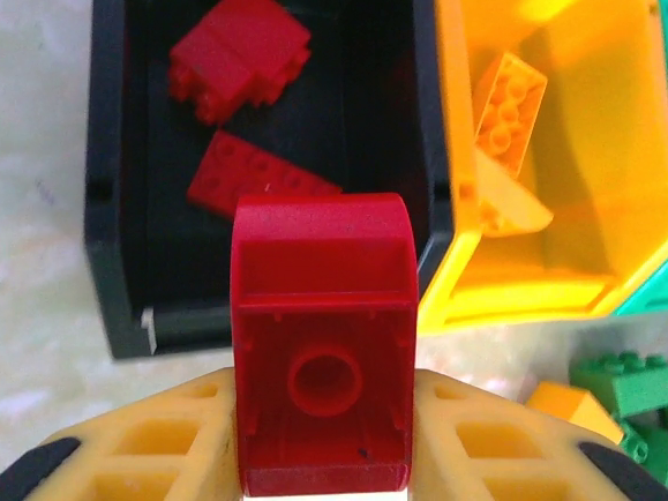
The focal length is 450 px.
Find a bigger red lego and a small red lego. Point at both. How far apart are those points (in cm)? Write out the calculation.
Bigger red lego: pixel (323, 278), depth ≈ 7.7 cm
Small red lego: pixel (246, 50), depth ≈ 19.5 cm
Offset in the image plane ≈ 9.0 cm
Depth offset = 19.5 - 7.7 = 11.8 cm
Total distance = sqrt(offset in the image plane^2 + depth offset^2) = sqrt(9.0^2 + 11.8^2) = 14.8 cm
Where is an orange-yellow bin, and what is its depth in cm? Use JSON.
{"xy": [571, 9], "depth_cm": 24.3}
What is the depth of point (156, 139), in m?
0.210
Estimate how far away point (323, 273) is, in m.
0.077
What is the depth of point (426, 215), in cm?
16.4
